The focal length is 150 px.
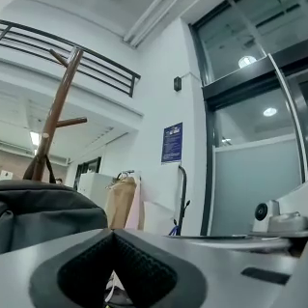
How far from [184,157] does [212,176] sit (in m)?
0.39

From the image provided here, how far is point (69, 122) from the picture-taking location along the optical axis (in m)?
0.37

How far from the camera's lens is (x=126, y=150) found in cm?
261.6

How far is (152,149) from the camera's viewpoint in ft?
6.73

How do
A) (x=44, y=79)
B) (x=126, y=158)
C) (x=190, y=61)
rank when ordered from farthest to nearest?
(x=126, y=158) → (x=190, y=61) → (x=44, y=79)

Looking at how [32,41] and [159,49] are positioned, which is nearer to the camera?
[32,41]

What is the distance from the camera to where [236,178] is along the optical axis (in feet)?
5.02

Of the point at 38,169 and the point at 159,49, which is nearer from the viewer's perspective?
the point at 38,169

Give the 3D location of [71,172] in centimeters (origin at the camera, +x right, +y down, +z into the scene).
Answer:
(-373.5, 85.7, 594.5)

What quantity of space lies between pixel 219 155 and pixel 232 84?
0.85 m

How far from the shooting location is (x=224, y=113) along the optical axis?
1.87 metres

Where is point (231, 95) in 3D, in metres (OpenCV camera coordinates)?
(0.993, -0.712, 1.782)

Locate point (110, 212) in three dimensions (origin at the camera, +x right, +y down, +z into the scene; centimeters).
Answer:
(-40.2, 57.0, 131.1)

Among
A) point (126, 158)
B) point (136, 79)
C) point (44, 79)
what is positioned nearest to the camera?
point (44, 79)

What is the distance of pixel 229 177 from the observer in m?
1.59

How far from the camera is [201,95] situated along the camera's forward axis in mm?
1935

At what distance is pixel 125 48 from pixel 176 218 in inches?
147.14

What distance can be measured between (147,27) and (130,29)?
0.52 meters

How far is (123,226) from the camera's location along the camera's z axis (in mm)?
1357

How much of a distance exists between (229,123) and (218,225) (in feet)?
3.82

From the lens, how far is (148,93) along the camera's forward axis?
2.54m

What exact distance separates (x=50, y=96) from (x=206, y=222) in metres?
2.50

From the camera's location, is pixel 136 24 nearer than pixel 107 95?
No
